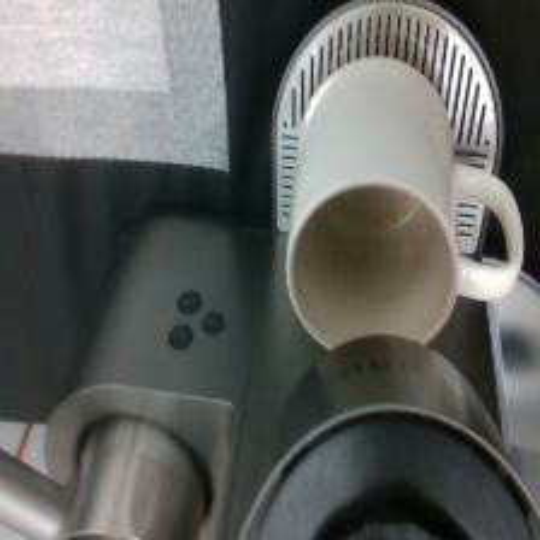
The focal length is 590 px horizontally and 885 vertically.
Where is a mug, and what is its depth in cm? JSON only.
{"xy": [372, 249], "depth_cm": 40.4}
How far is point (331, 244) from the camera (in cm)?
39.9
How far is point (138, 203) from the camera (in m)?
0.48
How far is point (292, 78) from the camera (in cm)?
38.0
